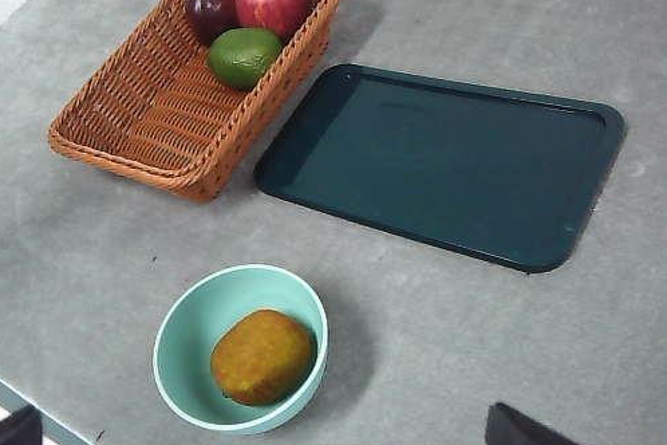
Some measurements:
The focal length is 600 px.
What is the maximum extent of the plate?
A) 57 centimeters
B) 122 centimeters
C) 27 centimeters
C
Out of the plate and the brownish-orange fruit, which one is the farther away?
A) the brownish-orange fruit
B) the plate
B
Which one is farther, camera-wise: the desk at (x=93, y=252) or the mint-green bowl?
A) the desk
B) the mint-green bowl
A
